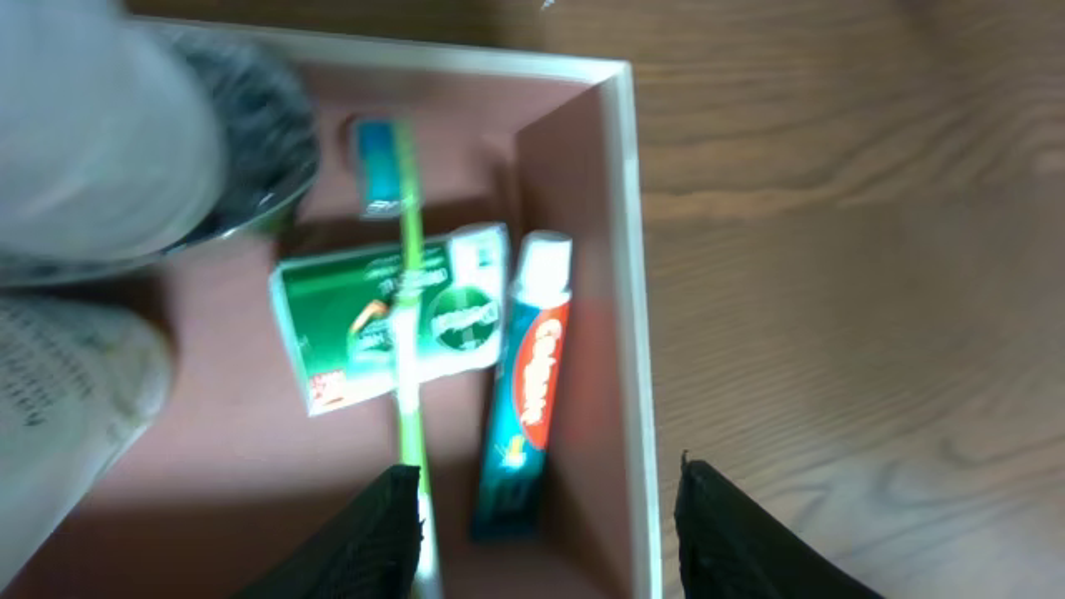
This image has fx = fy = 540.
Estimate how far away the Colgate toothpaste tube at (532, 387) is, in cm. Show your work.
Real size ≈ 2.4 cm
Endpoints: (497, 382), (554, 391)
Size in pixels = √((554 − 497)² + (391 − 382)²) = 58 px
Distance from the camera = focal length × real size ÷ size in pixels = 540 × 2.4 ÷ 58 = 22.3 cm
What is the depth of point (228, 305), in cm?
20.5
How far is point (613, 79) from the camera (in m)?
0.164
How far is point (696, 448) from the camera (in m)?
0.301
